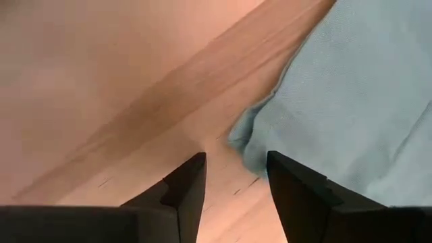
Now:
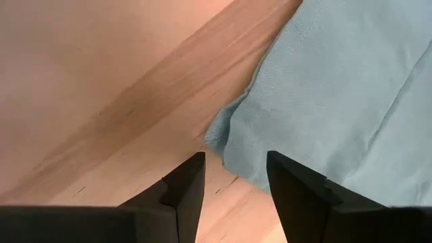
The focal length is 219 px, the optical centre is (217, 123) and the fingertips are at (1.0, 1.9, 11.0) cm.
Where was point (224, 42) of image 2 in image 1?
[254, 41]
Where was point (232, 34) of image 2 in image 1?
[263, 33]
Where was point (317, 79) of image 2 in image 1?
[345, 83]
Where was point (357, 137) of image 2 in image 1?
[384, 144]
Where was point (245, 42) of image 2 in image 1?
[275, 42]
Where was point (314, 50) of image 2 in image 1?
[344, 53]
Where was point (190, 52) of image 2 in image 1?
[219, 50]
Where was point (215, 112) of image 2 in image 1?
[240, 112]
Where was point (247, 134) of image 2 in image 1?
[270, 136]
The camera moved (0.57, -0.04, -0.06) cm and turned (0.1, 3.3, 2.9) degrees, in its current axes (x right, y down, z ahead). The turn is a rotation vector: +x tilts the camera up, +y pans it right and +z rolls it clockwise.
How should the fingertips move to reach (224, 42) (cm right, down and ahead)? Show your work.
Match in image 1: (254, 41)
Lens distortion: small
With the camera's turn undone = (254, 41) rotated by (-0.1, -3.3, -2.9) degrees = (237, 41)
Shift in x = 237 - 224 = 13 px
Pixels from centre = 237 - 217 = 20 px
Depth = (focal length * move right - pixels from centre * move ahead) / shift = (219 * 0.57 - 20 * (-0.06)) / 13 = (124.83 - (-1.2)) / 13 = 126.03 / 13 = 9.7 cm
Right of the camera = (x - centre x) * depth / focal length = (224 - 217) * 9.7 / 219 = 0.3 cm
Down from the camera = (y - centre y) * depth / focal length = (42 - 123) * 9.7 / 219 = -3.6 cm
From the fingertips = (right, down, depth) - fingertips = (0.3, -3.6, 9.7) - (1.0, 1.9, 11.0) = (-0.7, -5.5, -1.3) cm
Between the fingers? no
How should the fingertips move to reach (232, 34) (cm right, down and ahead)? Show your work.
Match in image 1: (263, 33)
Lens distortion: small
With the camera's turn undone = (263, 33) rotated by (-0.1, -3.3, -2.9) degrees = (245, 32)
Shift in x = 245 - 232 = 13 px
Pixels from centre = 245 - 217 = 28 px
Depth = (focal length * move right - pixels from centre * move ahead) / shift = (219 * 0.57 - 28 * (-0.06)) / 13 = (124.83 - (-1.68)) / 13 = 126.51 / 13 = 9.7 cm
Right of the camera = (x - centre x) * depth / focal length = (232 - 217) * 9.7 / 219 = 0.7 cm
Down from the camera = (y - centre y) * depth / focal length = (34 - 123) * 9.7 / 219 = -3.9 cm
From the fingertips = (right, down, depth) - fingertips = (0.7, -3.9, 9.7) - (1.0, 1.9, 11.0) = (-0.3, -5.8, -1.3) cm
Between the fingers? no
